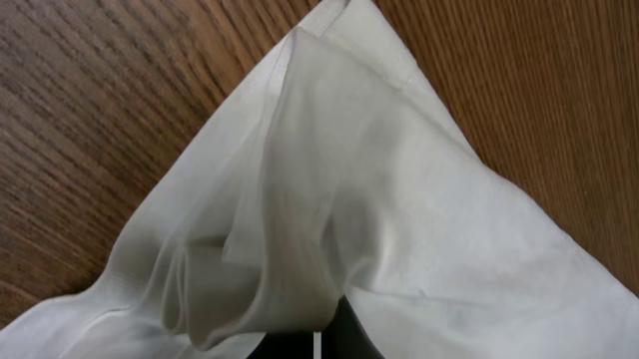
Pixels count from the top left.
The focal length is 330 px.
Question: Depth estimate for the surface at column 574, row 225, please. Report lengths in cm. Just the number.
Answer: 14.5

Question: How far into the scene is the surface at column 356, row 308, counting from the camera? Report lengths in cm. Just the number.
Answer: 10.5

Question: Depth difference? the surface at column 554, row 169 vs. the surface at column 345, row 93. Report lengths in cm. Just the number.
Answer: 4.7

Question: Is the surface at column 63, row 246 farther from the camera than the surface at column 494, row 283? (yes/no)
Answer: No.

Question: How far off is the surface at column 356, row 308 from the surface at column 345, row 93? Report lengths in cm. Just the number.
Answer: 6.8

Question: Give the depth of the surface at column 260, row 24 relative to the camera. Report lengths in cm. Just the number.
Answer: 7.2

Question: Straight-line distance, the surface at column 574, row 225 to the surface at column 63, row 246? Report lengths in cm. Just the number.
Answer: 18.7

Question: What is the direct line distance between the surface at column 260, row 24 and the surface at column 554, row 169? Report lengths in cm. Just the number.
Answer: 12.3

